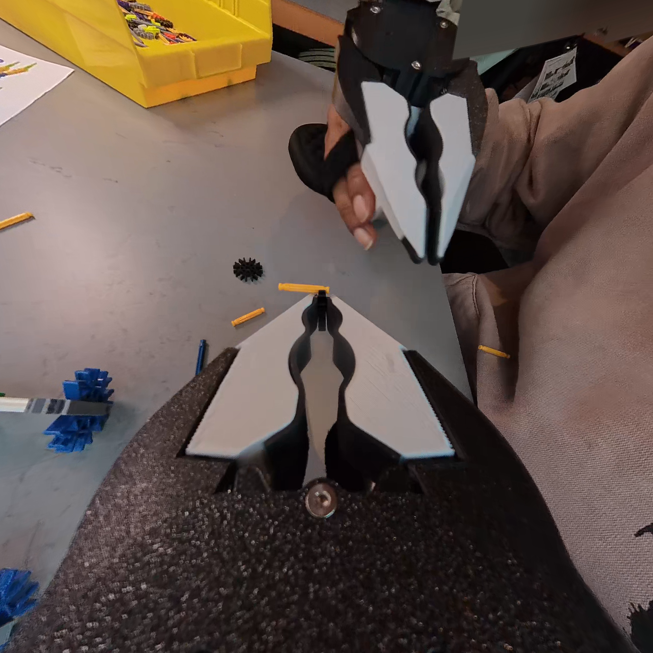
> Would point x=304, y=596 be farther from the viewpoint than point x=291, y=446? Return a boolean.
false
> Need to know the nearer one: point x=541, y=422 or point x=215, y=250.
point x=541, y=422
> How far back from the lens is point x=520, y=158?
roughly 29.4 centimetres
